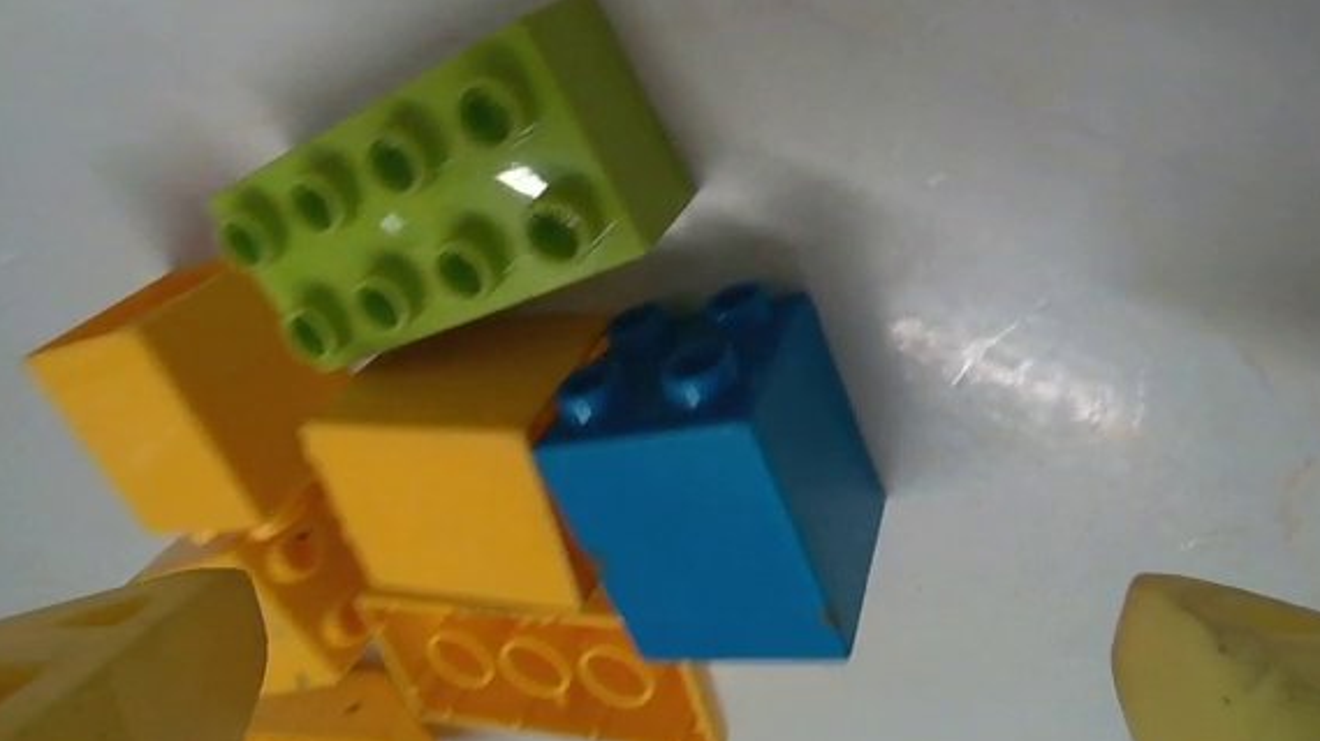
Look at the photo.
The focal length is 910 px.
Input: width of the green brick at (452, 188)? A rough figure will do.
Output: 3 cm
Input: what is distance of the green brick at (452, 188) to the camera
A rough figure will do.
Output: 12 cm
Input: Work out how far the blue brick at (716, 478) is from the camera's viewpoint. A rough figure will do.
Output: 11 cm
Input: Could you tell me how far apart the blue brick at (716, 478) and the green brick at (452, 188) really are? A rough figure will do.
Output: 5 cm
